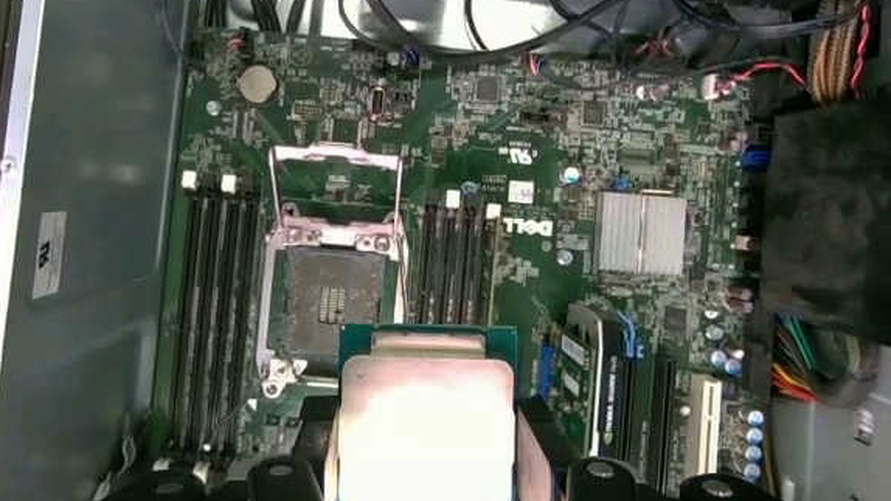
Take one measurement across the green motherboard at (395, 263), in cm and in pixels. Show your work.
Physical size ≈ 29.8 cm
Edge pixels: (170, 249), (727, 284)
Size in the image = √((727 − 170)² + (284 − 249)²) = 558 px
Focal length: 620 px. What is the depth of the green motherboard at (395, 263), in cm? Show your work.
Distance from the camera = focal length × physical size / size in the image = 620 × 29.8 / 558 = 33.1 cm
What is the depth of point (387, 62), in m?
0.334
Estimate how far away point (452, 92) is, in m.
0.333
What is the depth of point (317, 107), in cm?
33.2
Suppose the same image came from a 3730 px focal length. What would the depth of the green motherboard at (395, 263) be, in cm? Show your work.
Distance from the camera = focal length × physical size / size in the image = 3730 × 29.8 / 558 = 199.2 cm
